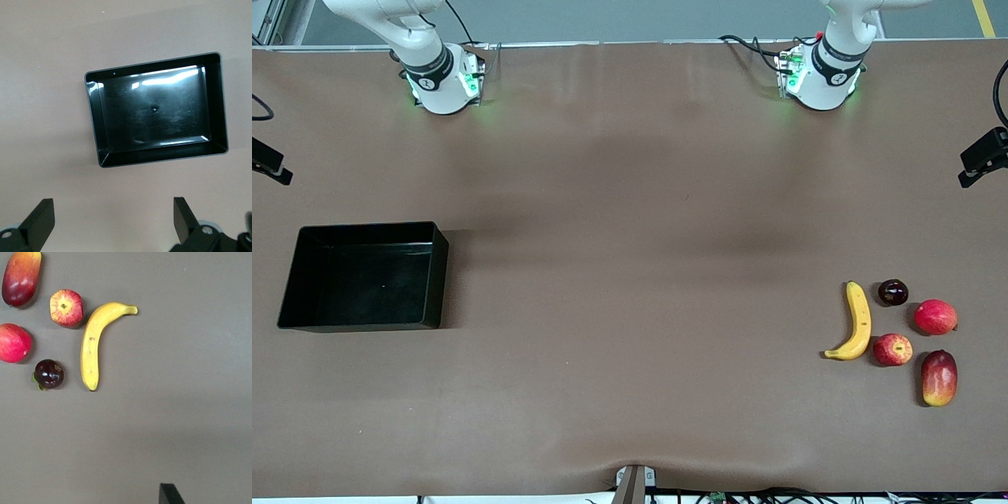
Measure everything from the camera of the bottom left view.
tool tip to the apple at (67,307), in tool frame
Left: 0.04 metres / up: 0.18 metres / forward: 0.41 metres

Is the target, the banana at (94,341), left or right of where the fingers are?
Right

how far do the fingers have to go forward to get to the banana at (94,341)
Around 0.43 metres

